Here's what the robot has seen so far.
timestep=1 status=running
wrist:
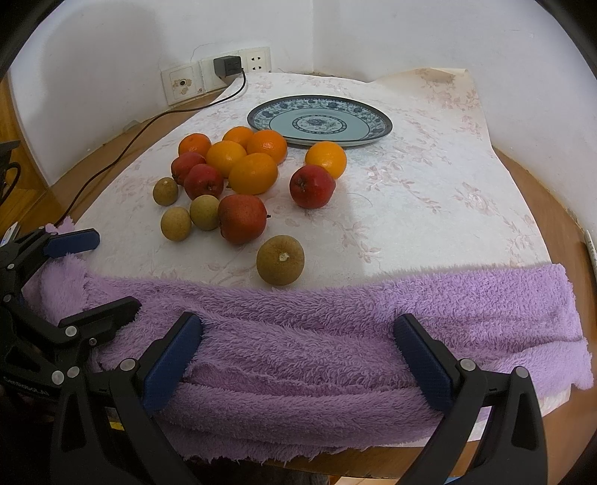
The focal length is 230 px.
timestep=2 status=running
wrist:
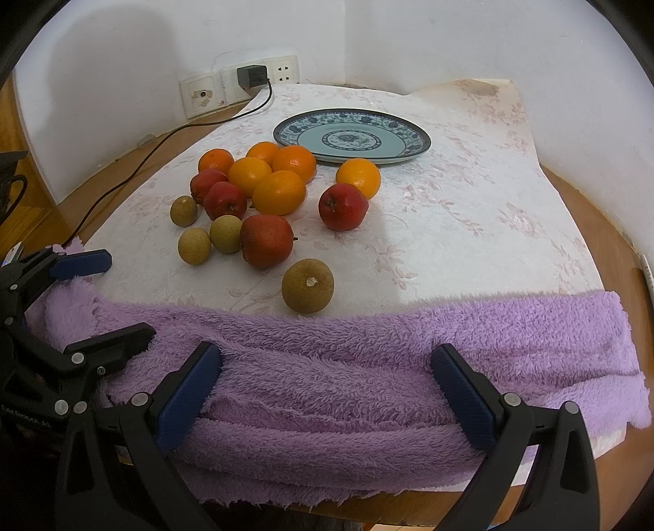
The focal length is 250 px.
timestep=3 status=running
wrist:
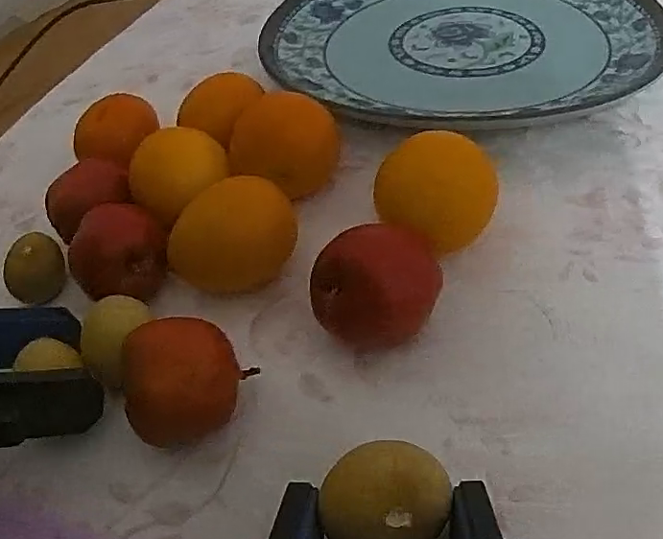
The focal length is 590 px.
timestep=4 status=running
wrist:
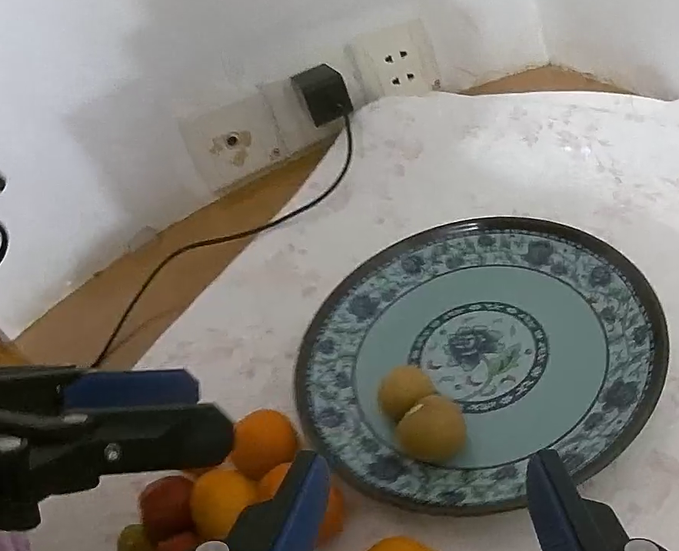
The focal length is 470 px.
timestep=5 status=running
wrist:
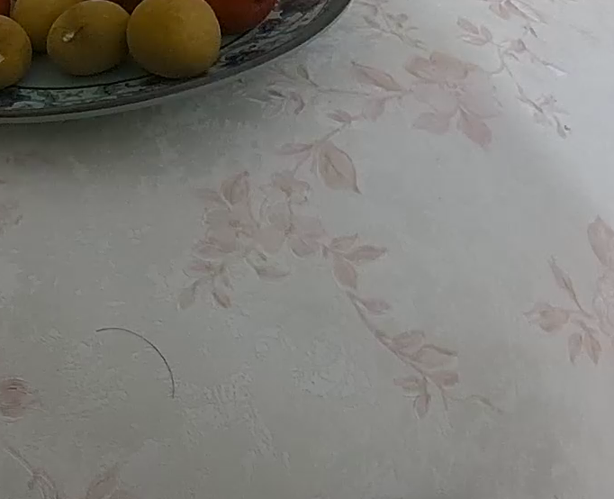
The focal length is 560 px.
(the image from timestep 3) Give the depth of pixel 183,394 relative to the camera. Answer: 132 mm
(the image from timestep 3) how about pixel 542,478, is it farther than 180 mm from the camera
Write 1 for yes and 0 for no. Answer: 0
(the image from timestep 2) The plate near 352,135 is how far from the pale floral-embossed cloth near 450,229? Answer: 177 mm
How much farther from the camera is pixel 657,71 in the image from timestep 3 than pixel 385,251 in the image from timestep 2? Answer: 26 mm
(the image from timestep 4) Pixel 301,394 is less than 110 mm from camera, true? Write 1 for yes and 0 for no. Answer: 0
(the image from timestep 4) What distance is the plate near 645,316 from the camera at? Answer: 180 mm
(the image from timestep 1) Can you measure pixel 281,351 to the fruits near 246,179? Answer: 121 mm
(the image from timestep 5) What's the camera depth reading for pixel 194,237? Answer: 137 mm
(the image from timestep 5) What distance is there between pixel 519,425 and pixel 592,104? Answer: 134 mm
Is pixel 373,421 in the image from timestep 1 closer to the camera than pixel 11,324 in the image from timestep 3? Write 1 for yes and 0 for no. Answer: 1
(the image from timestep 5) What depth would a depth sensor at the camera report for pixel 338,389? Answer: 122 mm
